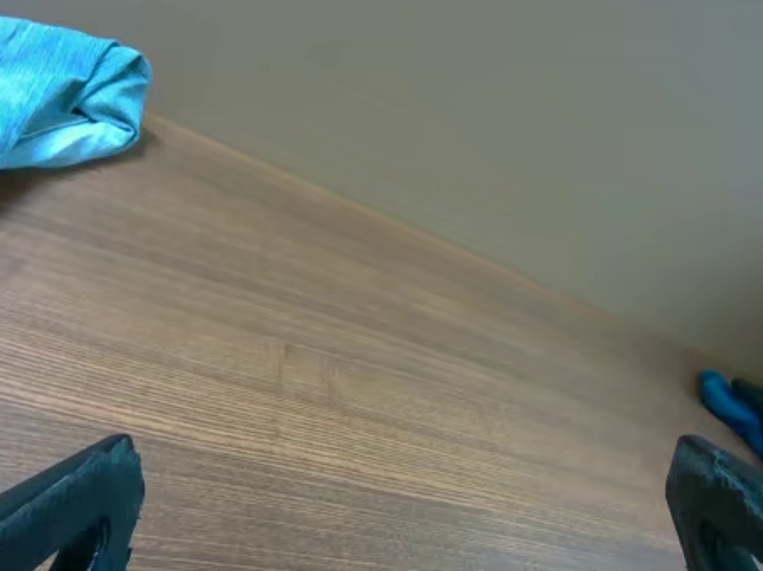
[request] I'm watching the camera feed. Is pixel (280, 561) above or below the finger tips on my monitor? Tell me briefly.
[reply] Pixel (280, 561) appears below the finger tips in the picture.
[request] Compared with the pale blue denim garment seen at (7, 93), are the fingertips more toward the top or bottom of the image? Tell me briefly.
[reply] The fingertips are nearer the bottom of the image than the pale blue denim garment seen at (7, 93).
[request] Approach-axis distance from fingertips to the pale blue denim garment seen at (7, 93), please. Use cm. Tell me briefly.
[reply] Still 29.3 centimeters.
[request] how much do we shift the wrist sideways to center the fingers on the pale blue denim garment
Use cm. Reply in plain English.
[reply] Roughly 26.1 centimeters to the left for the pale blue denim garment.
